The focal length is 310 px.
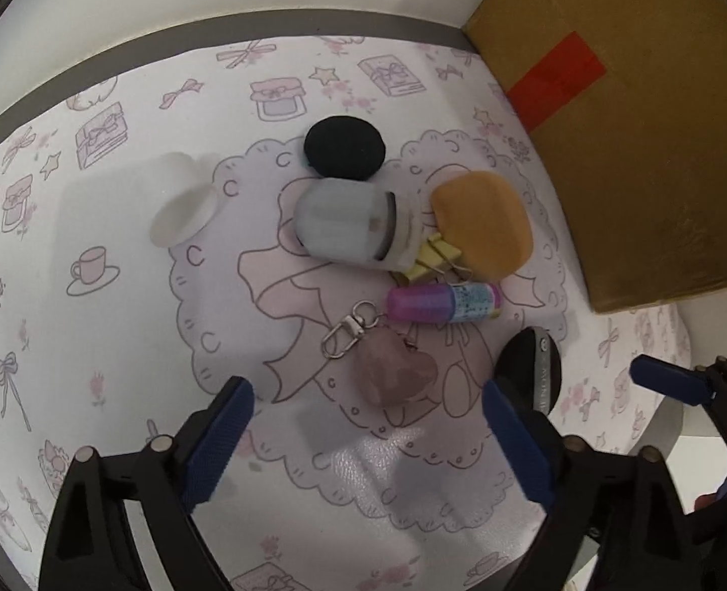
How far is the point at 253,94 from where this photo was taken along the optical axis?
137mm

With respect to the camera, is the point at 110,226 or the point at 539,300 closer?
the point at 110,226

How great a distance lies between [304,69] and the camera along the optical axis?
14.8 cm

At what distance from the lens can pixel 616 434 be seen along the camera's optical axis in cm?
17.5

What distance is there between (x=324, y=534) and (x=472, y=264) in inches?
5.77

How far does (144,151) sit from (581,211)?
0.874ft

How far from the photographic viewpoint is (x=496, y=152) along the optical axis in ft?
0.575

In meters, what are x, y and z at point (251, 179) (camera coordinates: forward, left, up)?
(0.130, 0.052, 0.053)

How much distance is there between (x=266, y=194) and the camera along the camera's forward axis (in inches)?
5.14

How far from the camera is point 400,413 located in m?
0.131

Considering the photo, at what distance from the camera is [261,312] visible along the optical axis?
0.401 feet

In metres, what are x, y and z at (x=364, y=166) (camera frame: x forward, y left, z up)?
(0.136, 0.000, 0.060)

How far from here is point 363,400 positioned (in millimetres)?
127

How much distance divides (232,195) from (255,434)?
10.4 centimetres

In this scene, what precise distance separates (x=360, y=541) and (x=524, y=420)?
0.102m
